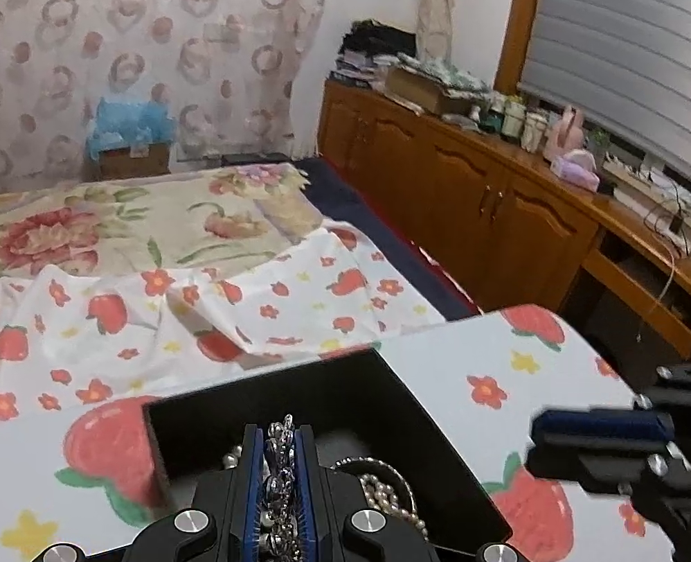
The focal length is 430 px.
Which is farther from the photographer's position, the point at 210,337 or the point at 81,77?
the point at 81,77

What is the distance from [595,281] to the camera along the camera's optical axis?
1.307 m

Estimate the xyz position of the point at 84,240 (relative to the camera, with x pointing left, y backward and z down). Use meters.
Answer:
(0.588, -0.843, -0.108)

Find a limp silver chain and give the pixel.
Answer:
[278, 488]

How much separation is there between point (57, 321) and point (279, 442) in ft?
2.155

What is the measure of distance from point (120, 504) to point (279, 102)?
2.054 m

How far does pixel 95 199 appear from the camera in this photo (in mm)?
984

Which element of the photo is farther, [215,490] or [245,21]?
[245,21]

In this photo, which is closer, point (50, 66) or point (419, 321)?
point (419, 321)

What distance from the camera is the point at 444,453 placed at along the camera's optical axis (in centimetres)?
19.3

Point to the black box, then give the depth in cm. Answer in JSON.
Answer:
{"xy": [418, 416], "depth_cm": 20.7}

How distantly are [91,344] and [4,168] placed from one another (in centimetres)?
145.4

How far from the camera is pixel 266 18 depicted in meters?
1.687

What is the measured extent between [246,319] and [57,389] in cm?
32.4

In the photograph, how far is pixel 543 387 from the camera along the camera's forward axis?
33.1 centimetres

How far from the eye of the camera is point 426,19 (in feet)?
5.808

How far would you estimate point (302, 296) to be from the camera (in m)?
0.784

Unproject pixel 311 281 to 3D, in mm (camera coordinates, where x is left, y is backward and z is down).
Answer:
(65, -829, 1)

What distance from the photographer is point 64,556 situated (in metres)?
0.053
